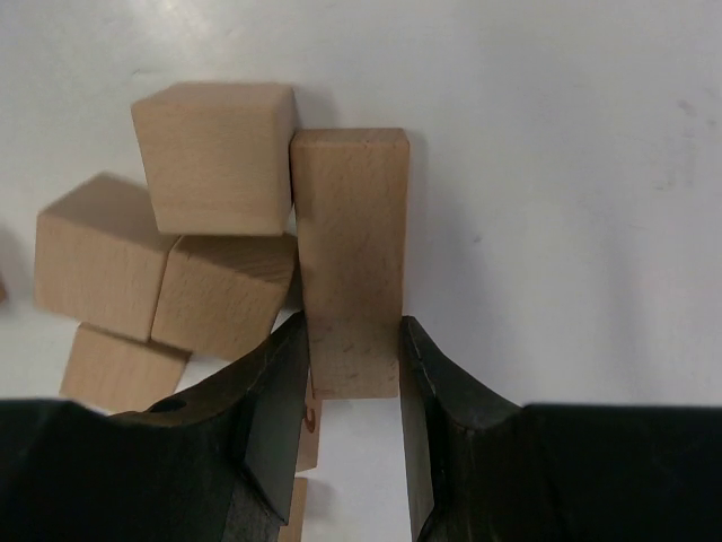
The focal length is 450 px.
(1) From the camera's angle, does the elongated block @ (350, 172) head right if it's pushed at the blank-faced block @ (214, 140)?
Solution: no
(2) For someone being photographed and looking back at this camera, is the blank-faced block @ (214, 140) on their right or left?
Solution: right
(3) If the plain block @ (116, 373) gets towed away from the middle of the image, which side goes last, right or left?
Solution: right
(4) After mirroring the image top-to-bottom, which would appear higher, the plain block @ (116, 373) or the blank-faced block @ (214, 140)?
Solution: the plain block
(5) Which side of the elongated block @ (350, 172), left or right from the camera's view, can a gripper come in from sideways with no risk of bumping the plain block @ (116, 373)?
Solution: right
